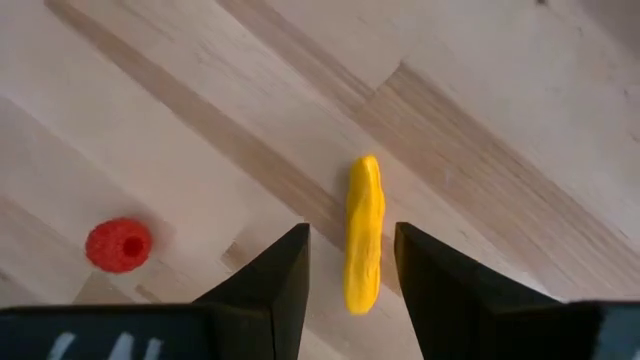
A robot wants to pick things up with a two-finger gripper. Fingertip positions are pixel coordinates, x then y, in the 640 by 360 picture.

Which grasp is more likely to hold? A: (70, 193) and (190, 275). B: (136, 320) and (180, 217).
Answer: A

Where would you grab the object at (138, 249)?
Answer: [[94, 196], [164, 276]]

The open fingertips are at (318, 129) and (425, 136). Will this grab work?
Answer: No

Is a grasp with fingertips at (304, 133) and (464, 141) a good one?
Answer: No

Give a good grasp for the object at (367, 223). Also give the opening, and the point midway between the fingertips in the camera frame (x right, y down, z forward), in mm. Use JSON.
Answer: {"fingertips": [[318, 228], [412, 234]], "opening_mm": 37, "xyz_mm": [15, 20, 128]}

